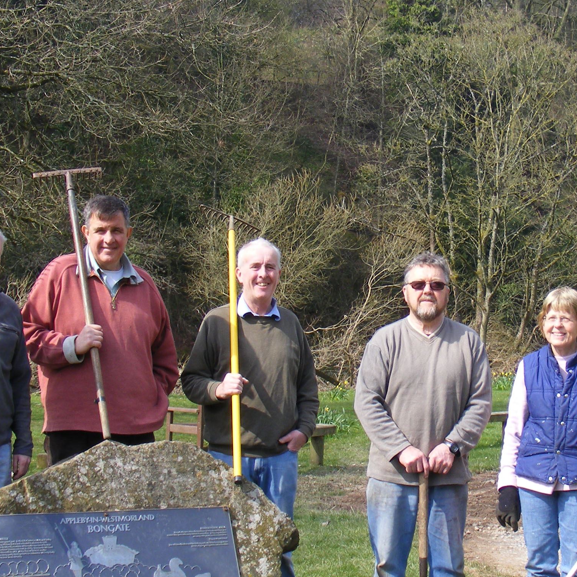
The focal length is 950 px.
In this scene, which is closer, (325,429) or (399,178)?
(325,429)

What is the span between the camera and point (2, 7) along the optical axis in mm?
12359

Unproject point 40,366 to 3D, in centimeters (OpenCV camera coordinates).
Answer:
(-117, 37, 447)

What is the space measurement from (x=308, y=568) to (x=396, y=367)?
2.60 meters

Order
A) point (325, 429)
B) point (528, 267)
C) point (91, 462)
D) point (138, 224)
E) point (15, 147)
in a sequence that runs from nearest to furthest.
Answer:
point (91, 462) → point (325, 429) → point (15, 147) → point (138, 224) → point (528, 267)

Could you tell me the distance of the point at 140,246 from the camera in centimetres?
1851

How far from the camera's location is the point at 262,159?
79.2 feet

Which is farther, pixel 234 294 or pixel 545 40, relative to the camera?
pixel 545 40

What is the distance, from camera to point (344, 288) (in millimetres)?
25219

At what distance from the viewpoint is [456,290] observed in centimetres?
2536

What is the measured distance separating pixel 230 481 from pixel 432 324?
50.4 inches

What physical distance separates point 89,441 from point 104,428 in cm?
33

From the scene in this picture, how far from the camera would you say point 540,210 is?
2574cm

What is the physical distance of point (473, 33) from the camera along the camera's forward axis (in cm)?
2579

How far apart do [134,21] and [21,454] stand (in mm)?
10297

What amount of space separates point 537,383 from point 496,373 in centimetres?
1892

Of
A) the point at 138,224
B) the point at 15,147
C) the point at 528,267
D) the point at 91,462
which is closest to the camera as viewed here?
the point at 91,462

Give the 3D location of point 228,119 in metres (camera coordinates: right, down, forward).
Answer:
(-1.40, -3.92, 22.18)

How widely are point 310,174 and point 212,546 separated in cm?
2171

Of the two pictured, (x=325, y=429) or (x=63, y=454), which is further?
(x=325, y=429)

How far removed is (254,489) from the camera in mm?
4466

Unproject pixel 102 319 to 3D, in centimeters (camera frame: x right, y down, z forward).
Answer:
(-87, 15, 446)

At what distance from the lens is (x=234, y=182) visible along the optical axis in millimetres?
23096
